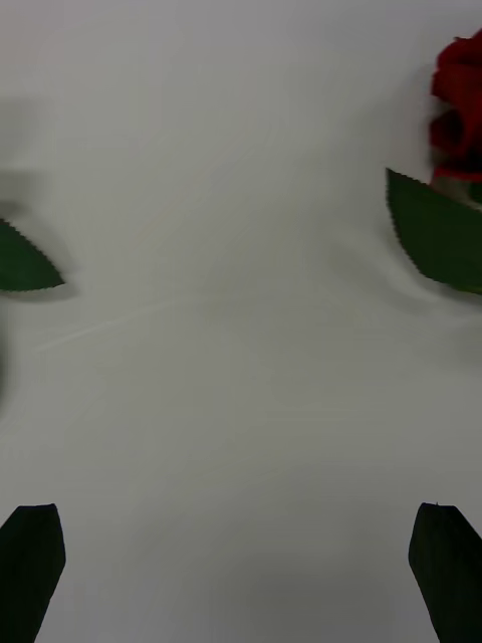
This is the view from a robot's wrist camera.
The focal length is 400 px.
The camera depth at the surface at (467, 101) is 16.4 centimetres.
From the surface at (284, 50) to the surface at (363, 189) it is 8.3 centimetres.
Relative to the camera, the surface at (86, 602) sits at a depth of 19.9 centimetres.
The Euclidean distance from the surface at (86, 602) to the surface at (217, 101) measures 26.6 centimetres.
The surface at (228, 346) and the surface at (452, 398) sit about 12.1 centimetres from each other.
